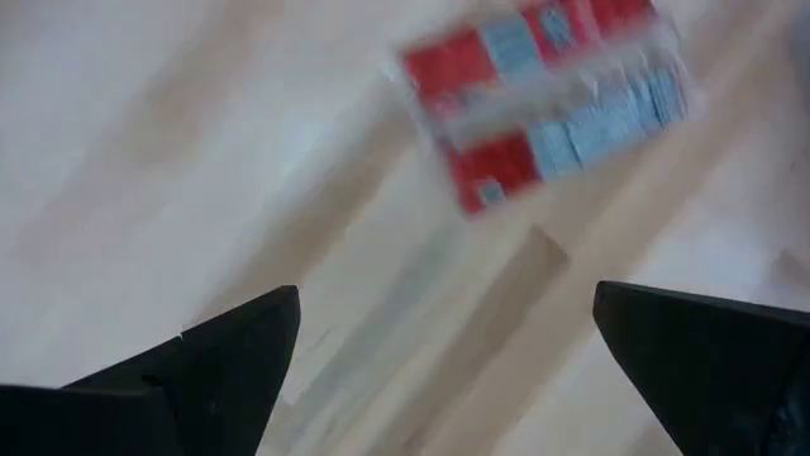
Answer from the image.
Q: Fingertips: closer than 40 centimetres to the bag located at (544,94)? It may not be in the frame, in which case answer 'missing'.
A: Yes.
